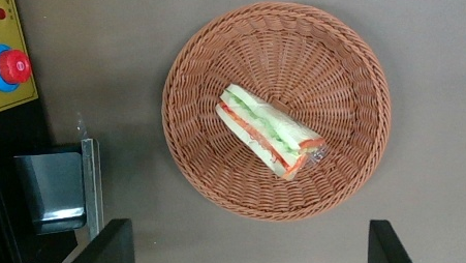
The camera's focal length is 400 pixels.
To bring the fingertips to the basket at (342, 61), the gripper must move 9 centimetres right, 4 centimetres up and 38 centimetres forward.
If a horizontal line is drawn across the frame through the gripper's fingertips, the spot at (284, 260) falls below it.
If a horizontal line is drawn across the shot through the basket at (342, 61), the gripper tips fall below it.
